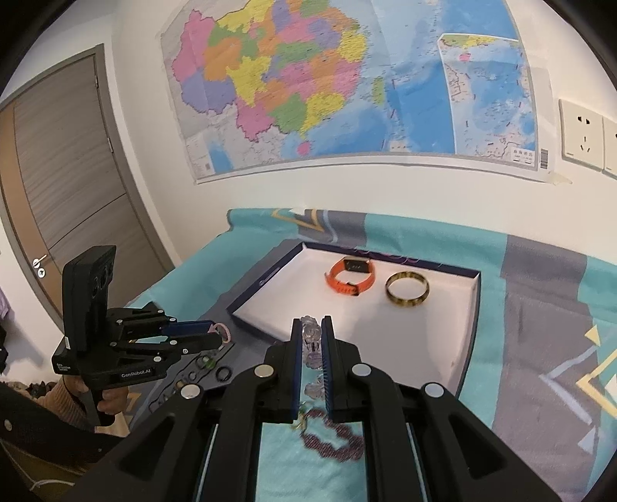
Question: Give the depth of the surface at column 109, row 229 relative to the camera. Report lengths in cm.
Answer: 100.6 centimetres

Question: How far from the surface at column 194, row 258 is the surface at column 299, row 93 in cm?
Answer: 44.9 centimetres

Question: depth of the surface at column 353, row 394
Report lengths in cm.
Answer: 6.7 centimetres

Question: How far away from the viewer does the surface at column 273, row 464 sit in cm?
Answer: 16.1 centimetres

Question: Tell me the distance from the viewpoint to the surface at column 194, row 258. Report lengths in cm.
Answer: 54.8 centimetres

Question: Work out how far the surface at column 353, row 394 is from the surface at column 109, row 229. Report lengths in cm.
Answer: 154.0 centimetres

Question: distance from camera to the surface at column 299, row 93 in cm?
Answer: 34.6 centimetres

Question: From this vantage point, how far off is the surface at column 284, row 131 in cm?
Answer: 42.0 centimetres

